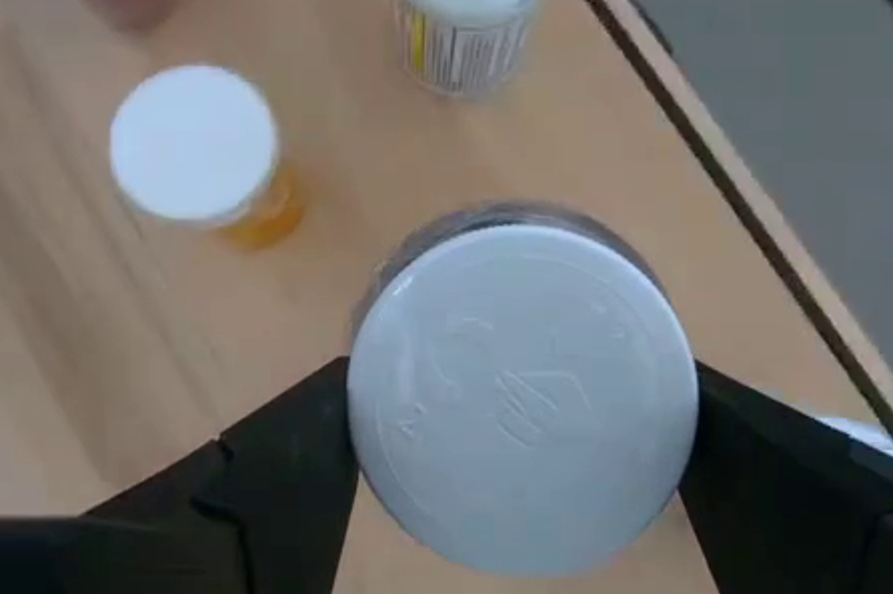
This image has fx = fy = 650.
Edge to edge, the white cap seen at (193, 127) spans 5 centimeters.
The white cap seen at (193, 127) has a depth from the camera of 18 centimeters.
